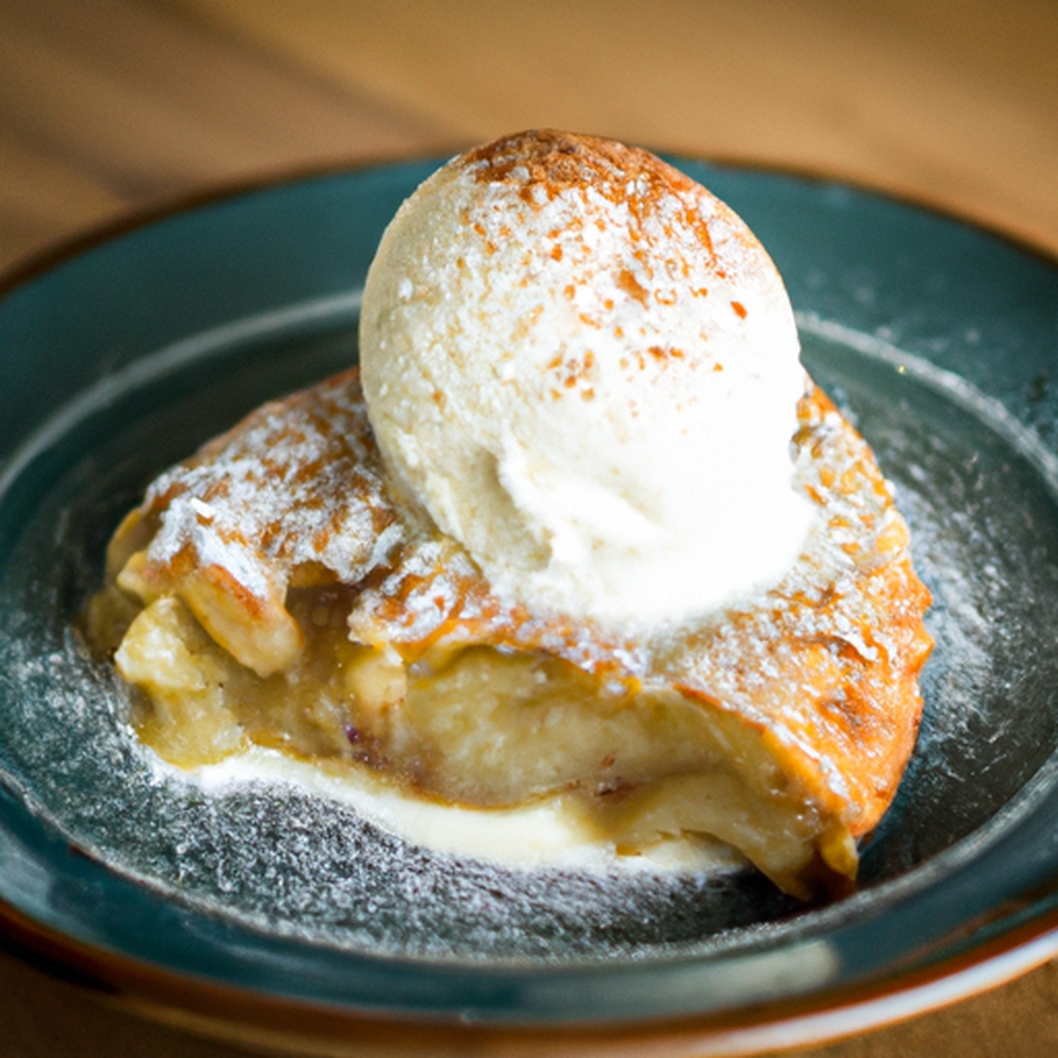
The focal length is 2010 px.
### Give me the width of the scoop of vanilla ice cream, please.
58 mm wide.

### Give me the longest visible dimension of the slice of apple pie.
That's around 114 mm.

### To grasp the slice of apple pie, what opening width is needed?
Around 73 mm, I'd say.

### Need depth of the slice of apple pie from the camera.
The camera is 278 mm from the slice of apple pie.

